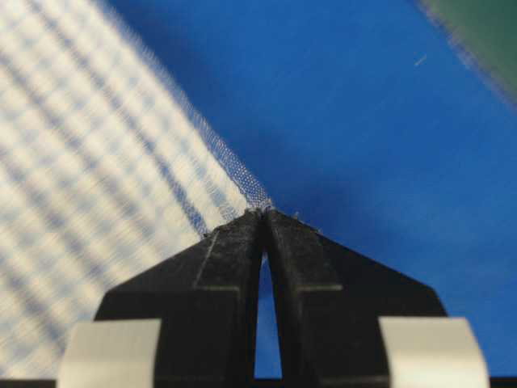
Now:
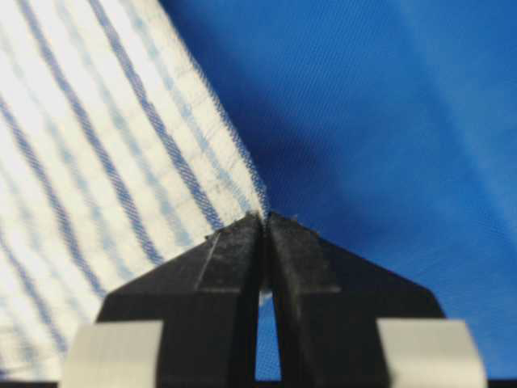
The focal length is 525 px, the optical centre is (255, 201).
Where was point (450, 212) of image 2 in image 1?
hidden
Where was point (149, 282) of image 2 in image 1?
on the gripper
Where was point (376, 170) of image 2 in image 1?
hidden
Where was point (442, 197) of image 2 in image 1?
hidden
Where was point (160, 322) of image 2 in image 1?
on the gripper
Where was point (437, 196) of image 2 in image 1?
hidden
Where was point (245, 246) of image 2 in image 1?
on the gripper
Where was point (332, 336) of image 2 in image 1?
on the gripper
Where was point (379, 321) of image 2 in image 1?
on the gripper
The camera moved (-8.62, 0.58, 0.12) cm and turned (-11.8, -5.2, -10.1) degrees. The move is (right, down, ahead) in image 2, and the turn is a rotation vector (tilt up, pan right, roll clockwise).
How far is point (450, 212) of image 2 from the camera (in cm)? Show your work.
Same point in image 1: hidden, so can't triangulate
Depth ≈ 20.6 cm
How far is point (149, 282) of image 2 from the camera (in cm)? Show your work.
Same point in image 1: it moves with the camera, so can't triangulate
Depth ≈ 9.1 cm
